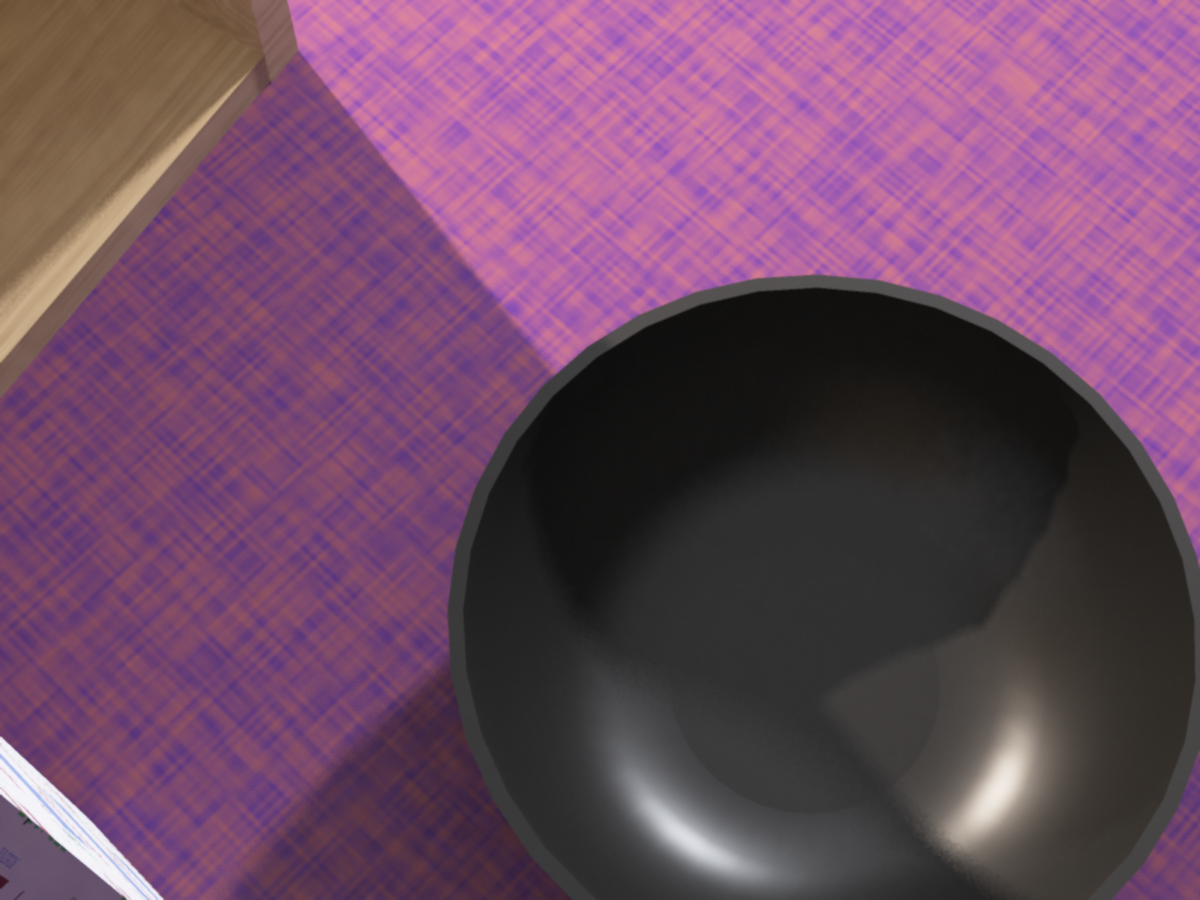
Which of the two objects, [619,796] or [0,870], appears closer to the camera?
[0,870]

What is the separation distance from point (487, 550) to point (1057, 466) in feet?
0.395

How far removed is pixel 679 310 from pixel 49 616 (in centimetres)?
15.2

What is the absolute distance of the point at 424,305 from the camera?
1.515 ft

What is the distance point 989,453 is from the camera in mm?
426

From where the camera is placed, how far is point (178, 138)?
465 millimetres

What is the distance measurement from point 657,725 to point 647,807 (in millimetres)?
19

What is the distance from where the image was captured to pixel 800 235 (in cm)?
47.0

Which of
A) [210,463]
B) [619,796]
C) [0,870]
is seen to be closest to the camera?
[0,870]

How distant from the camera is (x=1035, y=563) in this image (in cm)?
42.3

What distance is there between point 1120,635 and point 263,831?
18.1cm

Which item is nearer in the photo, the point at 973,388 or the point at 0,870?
the point at 0,870

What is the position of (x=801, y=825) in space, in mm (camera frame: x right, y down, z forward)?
(42, 77, 413)

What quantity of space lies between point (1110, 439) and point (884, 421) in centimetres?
5.2

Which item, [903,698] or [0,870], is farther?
[903,698]

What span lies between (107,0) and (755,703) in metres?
0.228

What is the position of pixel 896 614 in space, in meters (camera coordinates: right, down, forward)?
(0.064, 0.035, 0.431)

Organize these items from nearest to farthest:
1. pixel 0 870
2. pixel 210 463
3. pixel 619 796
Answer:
pixel 0 870
pixel 619 796
pixel 210 463

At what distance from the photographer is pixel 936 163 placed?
478 millimetres

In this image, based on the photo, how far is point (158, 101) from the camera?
46.9cm

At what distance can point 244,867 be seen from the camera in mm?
412

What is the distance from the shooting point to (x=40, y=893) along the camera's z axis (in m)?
0.228

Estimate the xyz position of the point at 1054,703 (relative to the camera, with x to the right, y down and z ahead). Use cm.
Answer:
(9.4, 5.2, 41.4)
